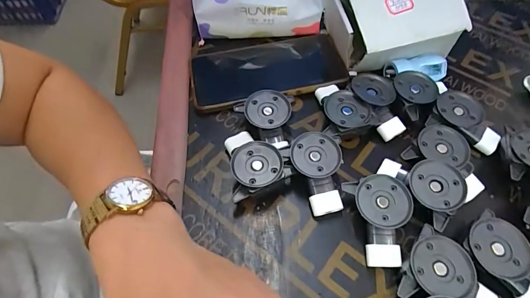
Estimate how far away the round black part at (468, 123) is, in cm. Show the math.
Opposite edges: (439, 94), (497, 147)
Real span ≈ 7.5 cm
Span in the image = √((497 - 439)² + (147 - 94)²) = 79 px
Focal length ≈ 340 px
Distance = focal length · real span / span in the image = 340 · 7.5 / 79 = 32.3 cm
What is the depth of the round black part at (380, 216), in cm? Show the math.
Opposite edges: (370, 175), (400, 266)
Real span ≈ 7.6 cm
Span in the image = √((400 - 370)² + (266 - 175)²) = 96 px
Distance = focal length · real span / span in the image = 340 · 7.6 / 96 = 26.9 cm
